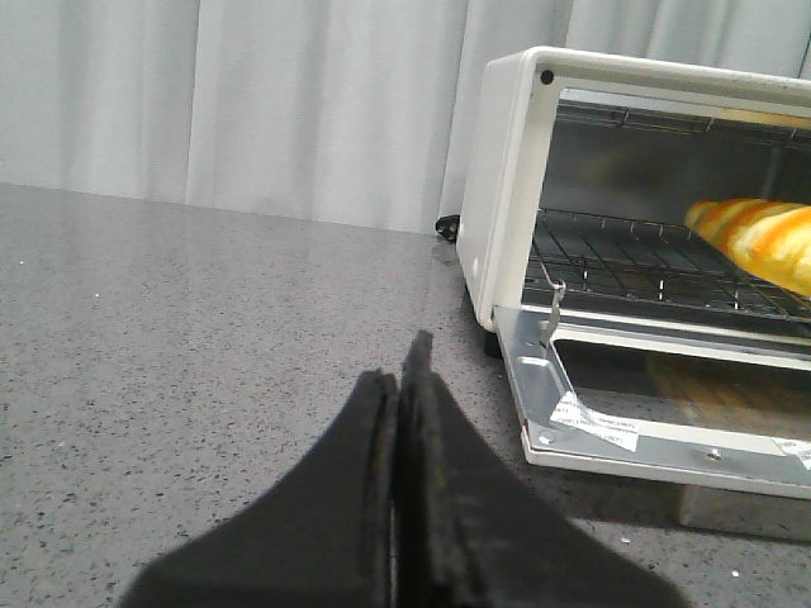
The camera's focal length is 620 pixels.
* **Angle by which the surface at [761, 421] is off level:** 1°
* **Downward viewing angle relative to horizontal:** 19°
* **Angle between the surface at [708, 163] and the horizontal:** 89°
